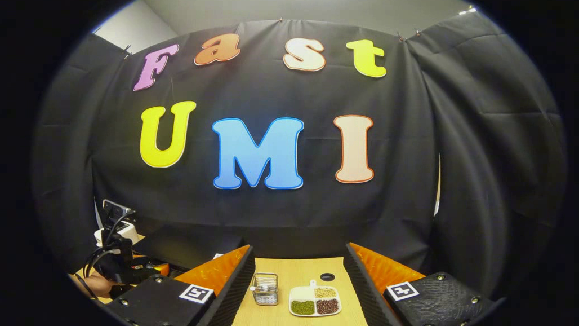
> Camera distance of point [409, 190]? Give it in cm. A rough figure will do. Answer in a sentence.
It's about 63 centimetres away.
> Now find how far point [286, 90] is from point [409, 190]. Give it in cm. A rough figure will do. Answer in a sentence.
It comes to 69 centimetres.
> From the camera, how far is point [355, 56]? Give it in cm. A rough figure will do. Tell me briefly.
Somewhere near 68 centimetres.
